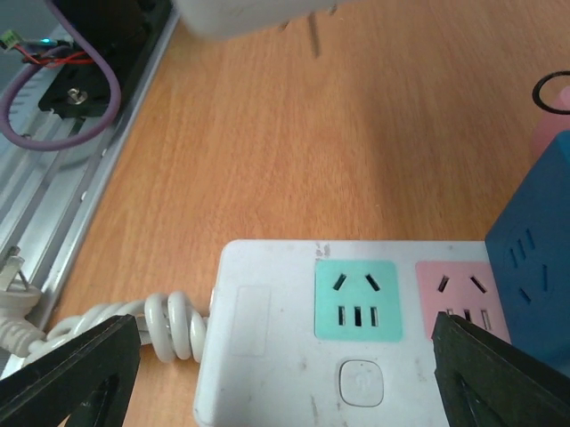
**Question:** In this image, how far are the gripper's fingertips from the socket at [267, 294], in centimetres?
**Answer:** Approximately 5 centimeters.

